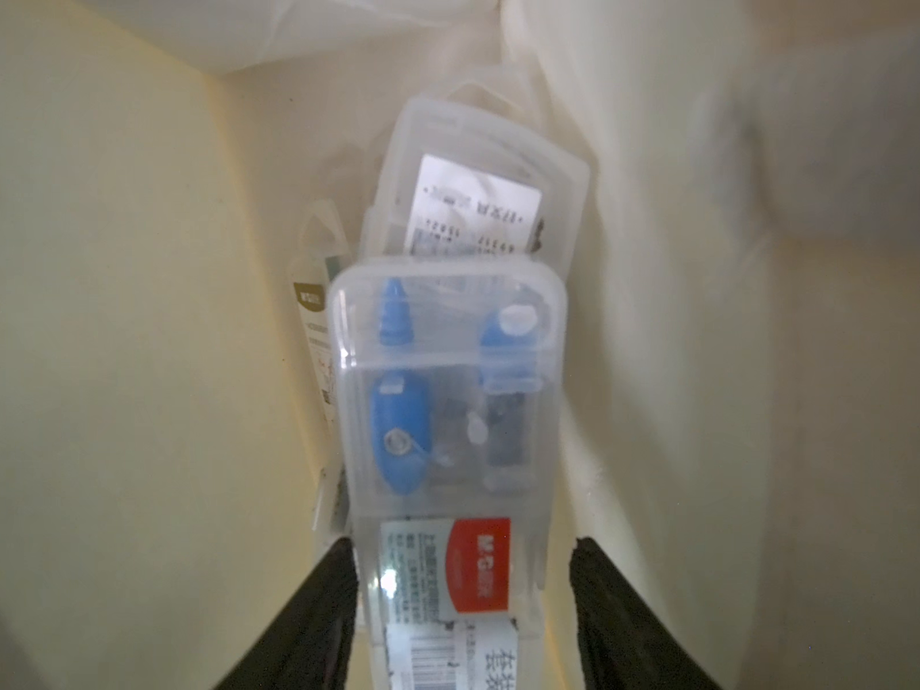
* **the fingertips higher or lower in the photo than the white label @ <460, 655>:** higher
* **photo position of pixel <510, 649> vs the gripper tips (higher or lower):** lower
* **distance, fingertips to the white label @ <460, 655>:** 1.0 in
